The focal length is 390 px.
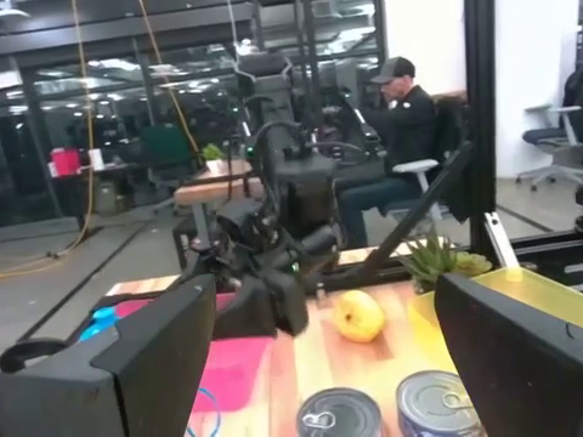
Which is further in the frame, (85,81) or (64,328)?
(85,81)

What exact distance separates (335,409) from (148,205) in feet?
15.02

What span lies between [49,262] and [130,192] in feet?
3.86

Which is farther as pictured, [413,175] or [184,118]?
[184,118]

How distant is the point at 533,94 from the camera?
12.019 ft

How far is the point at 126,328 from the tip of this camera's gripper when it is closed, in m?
0.06

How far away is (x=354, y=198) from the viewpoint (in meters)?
2.22

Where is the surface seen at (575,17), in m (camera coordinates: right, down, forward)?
(2.587, -1.834, 3.530)

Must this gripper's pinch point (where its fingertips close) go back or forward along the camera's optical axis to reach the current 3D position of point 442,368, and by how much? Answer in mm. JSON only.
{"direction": "forward", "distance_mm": 358}

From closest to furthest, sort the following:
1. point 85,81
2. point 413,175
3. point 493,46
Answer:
point 493,46 < point 413,175 < point 85,81

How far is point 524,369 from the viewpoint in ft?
0.23

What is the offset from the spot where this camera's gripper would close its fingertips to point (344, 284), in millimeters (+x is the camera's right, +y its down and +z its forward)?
(85, 101, 608)

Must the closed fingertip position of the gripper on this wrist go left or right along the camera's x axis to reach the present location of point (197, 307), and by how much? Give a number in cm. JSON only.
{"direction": "left", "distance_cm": 3.3}

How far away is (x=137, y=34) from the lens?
4.14 metres

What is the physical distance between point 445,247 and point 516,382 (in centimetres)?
53.8

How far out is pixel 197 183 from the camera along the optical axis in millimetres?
2078

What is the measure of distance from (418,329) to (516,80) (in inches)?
155.54

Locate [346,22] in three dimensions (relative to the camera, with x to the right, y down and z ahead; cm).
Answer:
(57.9, -205.4, 411.1)

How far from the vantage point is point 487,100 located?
2.084 feet

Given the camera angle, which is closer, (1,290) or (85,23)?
(1,290)

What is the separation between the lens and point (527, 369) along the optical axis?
7.1 centimetres

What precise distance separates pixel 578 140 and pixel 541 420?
4.50 meters

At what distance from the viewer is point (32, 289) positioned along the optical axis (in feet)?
10.42

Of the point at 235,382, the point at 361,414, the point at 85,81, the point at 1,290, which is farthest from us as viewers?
the point at 85,81

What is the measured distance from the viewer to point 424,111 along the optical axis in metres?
2.16

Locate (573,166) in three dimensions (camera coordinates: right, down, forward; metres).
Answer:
(2.622, -0.479, 3.586)

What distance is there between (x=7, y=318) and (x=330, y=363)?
3024 millimetres
